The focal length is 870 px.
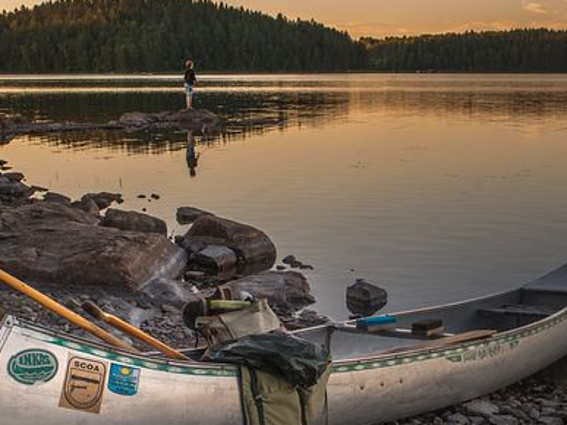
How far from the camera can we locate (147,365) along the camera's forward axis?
766cm

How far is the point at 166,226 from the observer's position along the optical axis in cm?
2207

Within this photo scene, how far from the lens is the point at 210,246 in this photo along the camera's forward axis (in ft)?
60.8

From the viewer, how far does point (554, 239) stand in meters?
21.8

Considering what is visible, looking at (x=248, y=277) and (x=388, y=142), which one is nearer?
(x=248, y=277)

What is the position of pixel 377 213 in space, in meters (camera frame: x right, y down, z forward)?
(2.80, 0.02, 25.77)

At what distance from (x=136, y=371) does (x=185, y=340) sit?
211 inches

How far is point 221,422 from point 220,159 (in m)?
31.7

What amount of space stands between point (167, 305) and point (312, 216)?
11463 mm

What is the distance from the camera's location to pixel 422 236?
22123 millimetres

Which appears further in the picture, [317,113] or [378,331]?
[317,113]

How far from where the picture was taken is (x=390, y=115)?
234 ft

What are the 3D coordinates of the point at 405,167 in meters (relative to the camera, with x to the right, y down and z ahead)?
(5.13, -1.88, 36.27)

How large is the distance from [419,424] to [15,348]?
4648 millimetres

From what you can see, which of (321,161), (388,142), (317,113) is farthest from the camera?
(317,113)

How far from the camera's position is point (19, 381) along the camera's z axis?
282 inches

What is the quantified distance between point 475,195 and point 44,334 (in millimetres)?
23187

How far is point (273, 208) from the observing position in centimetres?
2711

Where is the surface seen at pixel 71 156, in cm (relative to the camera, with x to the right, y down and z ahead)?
(-944, -255, 3999)

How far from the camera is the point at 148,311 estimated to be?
1409 cm

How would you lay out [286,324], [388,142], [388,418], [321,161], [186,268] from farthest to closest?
[388,142] → [321,161] → [186,268] → [286,324] → [388,418]

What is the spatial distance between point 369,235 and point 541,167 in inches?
627
